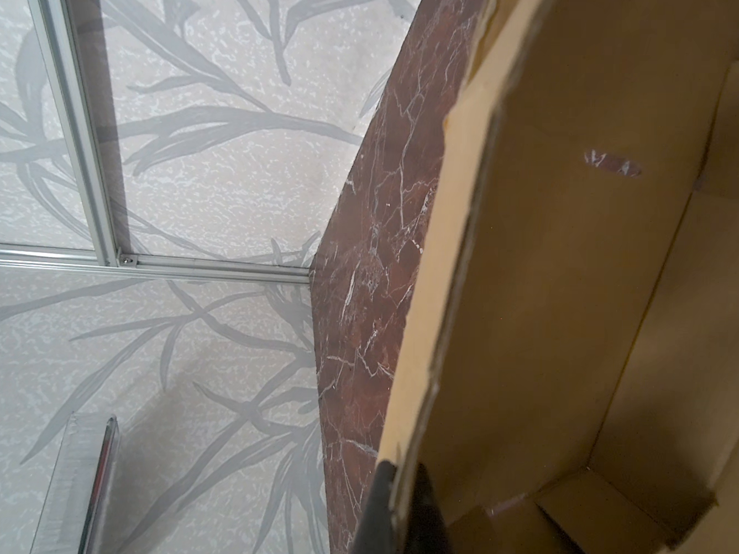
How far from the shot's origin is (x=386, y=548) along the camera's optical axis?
6.7 cm

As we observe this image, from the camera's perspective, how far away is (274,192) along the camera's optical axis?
72.5 cm

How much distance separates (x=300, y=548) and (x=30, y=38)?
0.802 meters

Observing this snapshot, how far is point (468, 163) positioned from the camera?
0.066 meters

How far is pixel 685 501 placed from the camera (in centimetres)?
16.1

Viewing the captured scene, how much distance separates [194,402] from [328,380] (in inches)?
10.39

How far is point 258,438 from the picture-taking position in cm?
75.1

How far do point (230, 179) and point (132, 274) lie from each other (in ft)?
1.036

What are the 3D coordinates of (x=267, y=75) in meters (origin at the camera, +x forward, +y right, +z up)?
(0.541, -0.144, 0.270)

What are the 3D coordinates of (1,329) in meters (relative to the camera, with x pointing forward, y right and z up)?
(0.693, -0.628, -0.083)

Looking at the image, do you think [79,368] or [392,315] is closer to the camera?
[392,315]

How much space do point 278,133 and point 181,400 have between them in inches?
19.45

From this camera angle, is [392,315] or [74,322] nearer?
[392,315]

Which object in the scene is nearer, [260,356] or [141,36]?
[141,36]

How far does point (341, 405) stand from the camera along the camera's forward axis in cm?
62.0

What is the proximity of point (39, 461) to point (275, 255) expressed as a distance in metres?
0.500

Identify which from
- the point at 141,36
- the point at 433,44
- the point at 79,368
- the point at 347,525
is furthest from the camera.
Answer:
the point at 79,368

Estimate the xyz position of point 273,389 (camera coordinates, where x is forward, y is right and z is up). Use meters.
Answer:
(0.804, -0.197, -0.218)

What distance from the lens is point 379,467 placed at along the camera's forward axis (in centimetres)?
8.6

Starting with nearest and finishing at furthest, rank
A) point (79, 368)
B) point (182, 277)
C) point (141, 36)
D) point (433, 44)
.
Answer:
point (433, 44) → point (141, 36) → point (79, 368) → point (182, 277)

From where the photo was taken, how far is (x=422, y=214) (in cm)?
41.2

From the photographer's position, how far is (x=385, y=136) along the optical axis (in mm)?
518

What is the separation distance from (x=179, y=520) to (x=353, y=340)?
0.408m
